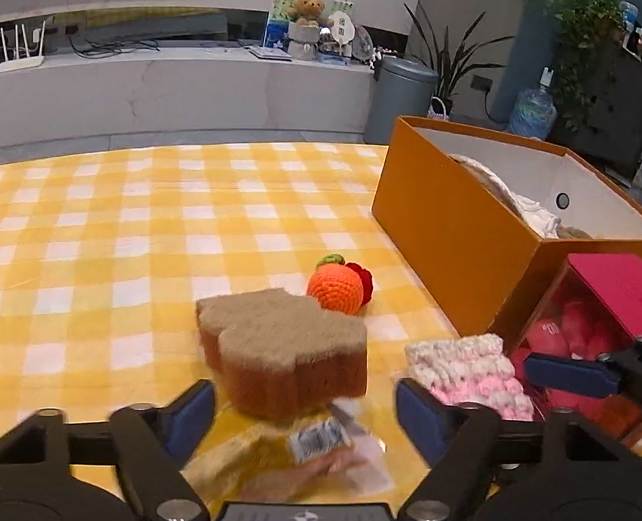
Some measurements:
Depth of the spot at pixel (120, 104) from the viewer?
1.40 meters.

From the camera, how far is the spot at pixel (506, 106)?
2.38 meters.

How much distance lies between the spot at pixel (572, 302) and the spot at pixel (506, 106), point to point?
2.57 meters.

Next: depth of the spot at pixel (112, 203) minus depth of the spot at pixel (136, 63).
-0.95 meters.

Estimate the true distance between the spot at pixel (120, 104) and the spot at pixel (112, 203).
1.27 meters.

